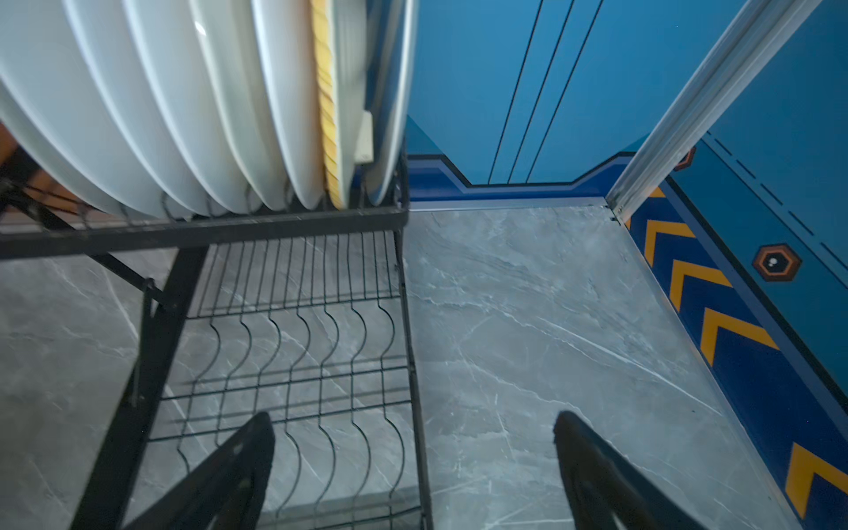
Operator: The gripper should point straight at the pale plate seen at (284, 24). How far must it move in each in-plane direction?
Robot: 55 mm to the left and 114 mm up
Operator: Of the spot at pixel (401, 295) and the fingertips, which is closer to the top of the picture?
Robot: the spot at pixel (401, 295)
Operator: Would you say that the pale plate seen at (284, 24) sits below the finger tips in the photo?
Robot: no
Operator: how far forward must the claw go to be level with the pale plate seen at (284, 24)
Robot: 86 mm
